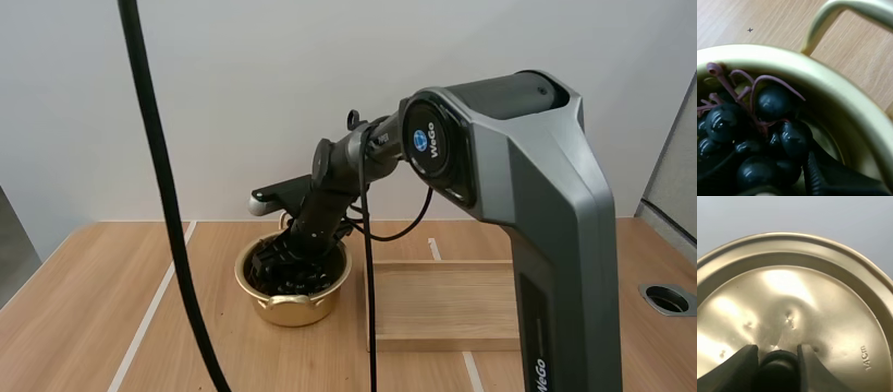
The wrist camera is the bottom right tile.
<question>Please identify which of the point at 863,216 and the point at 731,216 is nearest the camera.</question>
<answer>point at 731,216</answer>
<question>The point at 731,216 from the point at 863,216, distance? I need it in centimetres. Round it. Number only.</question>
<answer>31</answer>
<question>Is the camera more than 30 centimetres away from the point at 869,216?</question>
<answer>Yes.</answer>
